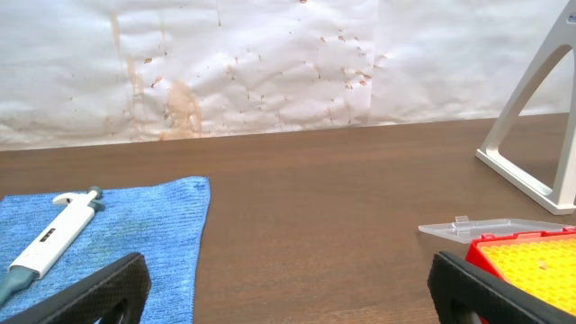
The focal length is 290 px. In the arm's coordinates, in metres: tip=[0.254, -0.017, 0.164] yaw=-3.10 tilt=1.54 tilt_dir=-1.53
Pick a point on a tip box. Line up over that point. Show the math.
Tip box: pixel (531, 265)
Where the gripper would land: below the picture
Offset right in the picture: about 0.196 m
Offset up in the picture: about 0.112 m
Picture right, in the arm's axes = (cos(yaw), sin(yaw)) = (cos(-3.10), sin(-3.10)) = (-0.999, -0.042)
Picture up, in the arm's axes = (-sin(yaw), cos(yaw)) = (0.042, -0.999)
Move = offset right * picture right + offset up * picture up = 0.196 * (-0.999, -0.042) + 0.112 * (0.042, -0.999) = (-0.191, -0.120) m
Target = tip + move = (0.254, -0.017) + (-0.191, -0.120) = (0.063, -0.137) m
Distance to move = sqrt((-0.191)^2 + (-0.120)^2) = 0.226 m
Lined up before the move (within 0.02 m)? 0.226 >= 0.02, so no
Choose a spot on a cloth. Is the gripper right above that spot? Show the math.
Cloth: pixel (154, 226)
Where the gripper would land: below the picture
Offset right in the picture: about -0.178 m
Offset up in the picture: about 0.208 m
Picture right, in the arm's axes = (cos(yaw), sin(yaw)) = (cos(-3.10), sin(-3.10)) = (-0.999, -0.042)
Picture up, in the arm's axes = (-sin(yaw), cos(yaw)) = (0.042, -0.999)
Move = offset right * picture right + offset up * picture up = -0.178 * (-0.999, -0.042) + 0.208 * (0.042, -0.999) = (0.187, -0.200) m
Target = tip + move = (0.254, -0.017) + (0.187, -0.200) = (0.441, -0.217) m
Distance to move = sqrt(0.187^2 + (-0.200)^2) = 0.274 m
Lined up (within 0.02 m)? 0.274 >= 0.02, so no
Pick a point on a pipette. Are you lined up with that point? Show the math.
Pipette: pixel (54, 241)
Where the gripper would land: below the picture
Offset right in the picture: about -0.267 m
Offset up in the picture: about 0.157 m
Picture right, in the arm's axes = (cos(yaw), sin(yaw)) = (cos(-3.10), sin(-3.10)) = (-0.999, -0.042)
Picture up, in the arm's axes = (-sin(yaw), cos(yaw)) = (0.042, -0.999)
Move = offset right * picture right + offset up * picture up = -0.267 * (-0.999, -0.042) + 0.157 * (0.042, -0.999) = (0.273, -0.146) m
Target = tip + move = (0.254, -0.017) + (0.273, -0.146) = (0.527, -0.163) m
Distance to move = sqrt(0.273^2 + (-0.146)^2) = 0.310 m
Lined up (within 0.02 m)? 0.310 >= 0.02, so no
